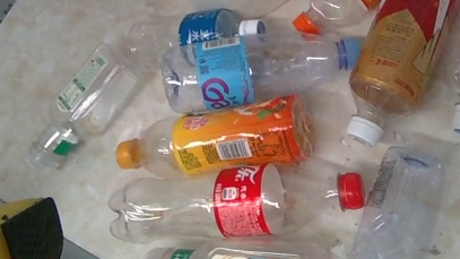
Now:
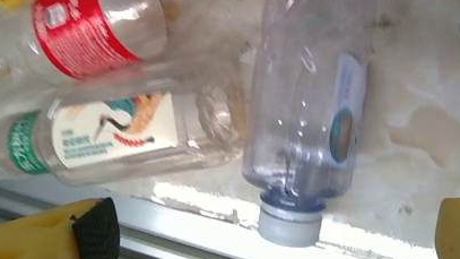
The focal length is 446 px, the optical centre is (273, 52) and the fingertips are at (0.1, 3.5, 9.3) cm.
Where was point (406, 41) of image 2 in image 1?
out of view
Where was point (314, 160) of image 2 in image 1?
out of view
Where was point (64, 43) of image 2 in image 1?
[230, 211]
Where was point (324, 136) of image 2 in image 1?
out of view
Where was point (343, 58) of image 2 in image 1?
out of view
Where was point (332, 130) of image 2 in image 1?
out of view
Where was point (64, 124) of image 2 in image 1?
out of view
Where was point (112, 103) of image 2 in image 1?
out of view
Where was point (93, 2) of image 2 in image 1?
[256, 192]
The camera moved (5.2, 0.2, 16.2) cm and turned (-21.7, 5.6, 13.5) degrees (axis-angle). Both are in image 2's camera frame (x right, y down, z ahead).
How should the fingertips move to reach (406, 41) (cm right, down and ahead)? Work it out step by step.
In image 1: out of view, so can't triangulate
Estimated depth ≈ 23.9 cm
Right of the camera = (x − centre x) × depth ÷ focal length = (406 − 273) × 23.9 ÷ 446 = 7.1 cm
Down from the camera = (y − centre y) × depth ÷ focal length = (41 − 52) × 23.9 ÷ 446 = -0.6 cm
Offset = (right, down, depth) − fingertips = (7.1, -0.6, 23.9) − (0.1, 3.5, 9.3) = (7.0, -4.1, 14.6) cm
Between the fingers? no
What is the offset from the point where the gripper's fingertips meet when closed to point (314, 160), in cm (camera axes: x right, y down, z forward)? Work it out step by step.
In image 1: out of view, so can't triangulate
Estimated depth ≈ 20.8 cm
Right of the camera = (x − centre x) × depth ÷ focal length = (314 − 273) × 20.8 ÷ 446 = 1.9 cm
Down from the camera = (y − centre y) × depth ÷ focal length = (160 − 52) × 20.8 ÷ 446 = 5.0 cm
Offset = (right, down, depth) − fingertips = (1.9, 5.0, 20.8) − (0.1, 3.5, 9.3) = (1.8, 1.5, 11.5) cm
Between the fingers? no
